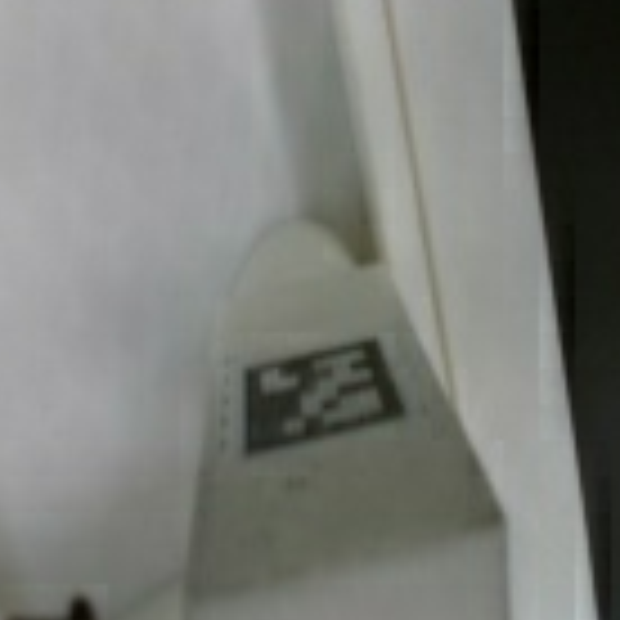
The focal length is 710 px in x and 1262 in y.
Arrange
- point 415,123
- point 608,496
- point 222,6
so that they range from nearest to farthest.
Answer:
point 415,123, point 222,6, point 608,496

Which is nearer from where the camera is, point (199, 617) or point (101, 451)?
point (199, 617)

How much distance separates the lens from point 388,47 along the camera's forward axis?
120mm

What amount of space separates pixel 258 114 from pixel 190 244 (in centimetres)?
2.1

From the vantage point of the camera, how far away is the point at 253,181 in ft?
0.486

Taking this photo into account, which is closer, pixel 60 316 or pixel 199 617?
pixel 199 617

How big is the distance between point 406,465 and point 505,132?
0.059 meters

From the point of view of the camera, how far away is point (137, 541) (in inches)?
6.17

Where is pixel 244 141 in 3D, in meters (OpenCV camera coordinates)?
(-0.013, -0.020, 0.147)

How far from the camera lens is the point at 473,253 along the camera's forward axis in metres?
0.127

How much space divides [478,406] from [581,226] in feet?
0.148

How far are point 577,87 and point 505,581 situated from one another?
0.103 m

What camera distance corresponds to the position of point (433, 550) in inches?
2.62

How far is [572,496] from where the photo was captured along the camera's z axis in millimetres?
135

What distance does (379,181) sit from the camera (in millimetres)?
124

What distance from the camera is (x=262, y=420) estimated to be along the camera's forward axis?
9.2cm

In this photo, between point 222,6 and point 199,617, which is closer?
point 199,617

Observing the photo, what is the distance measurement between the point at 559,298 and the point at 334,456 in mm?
96

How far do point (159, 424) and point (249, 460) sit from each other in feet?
0.242

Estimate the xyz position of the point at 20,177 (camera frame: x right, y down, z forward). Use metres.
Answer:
(-0.058, -0.015, 0.145)

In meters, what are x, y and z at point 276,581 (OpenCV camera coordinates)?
(-0.003, 0.014, 0.067)

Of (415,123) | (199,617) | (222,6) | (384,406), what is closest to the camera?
(199,617)

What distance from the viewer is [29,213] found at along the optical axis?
146 mm
